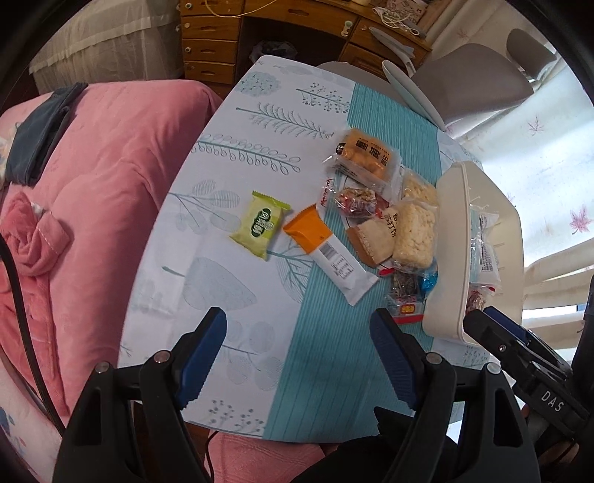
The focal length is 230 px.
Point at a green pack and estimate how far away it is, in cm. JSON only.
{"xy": [260, 220], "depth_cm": 26.3}
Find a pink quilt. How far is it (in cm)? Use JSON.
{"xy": [108, 177], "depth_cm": 35.6}
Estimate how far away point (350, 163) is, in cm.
28.8
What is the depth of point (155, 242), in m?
0.24
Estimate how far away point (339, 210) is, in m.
0.30
